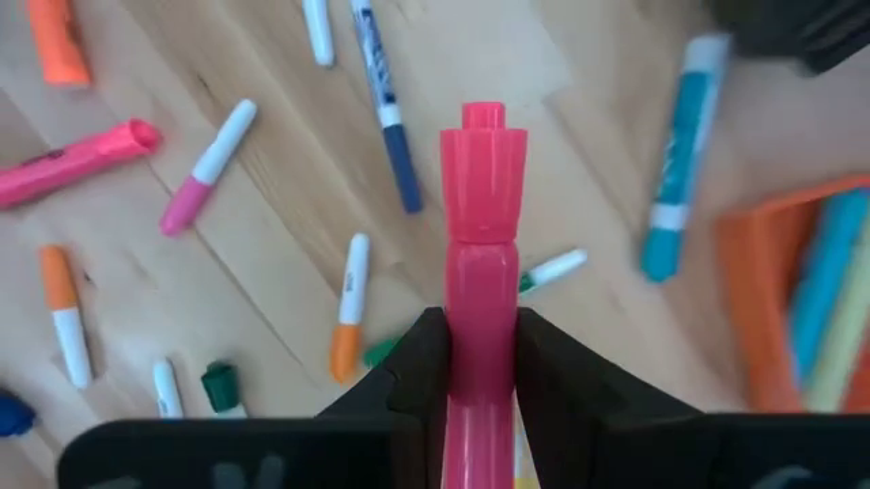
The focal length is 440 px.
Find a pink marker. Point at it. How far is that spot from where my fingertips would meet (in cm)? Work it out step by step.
Where the fingertips would meet: at (479, 322), depth ≈ 10.9 cm
Pink marker: at (483, 204), depth ≈ 9.2 cm
Forward = object depth - fingertip depth = 9.2 - 10.9 = -1.7 cm
Right of the fingertips ≈ -0.1 cm
Down from the fingertips ≈ -2.7 cm
Distance = √(forward² + right² + down²) = √((-1.7)² + (-0.1)² + (-2.7)²) = 3.2 cm
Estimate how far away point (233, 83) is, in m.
0.239
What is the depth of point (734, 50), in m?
0.218
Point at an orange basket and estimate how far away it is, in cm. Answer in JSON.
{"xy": [802, 299], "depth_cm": 22.5}
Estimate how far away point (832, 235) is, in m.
0.216
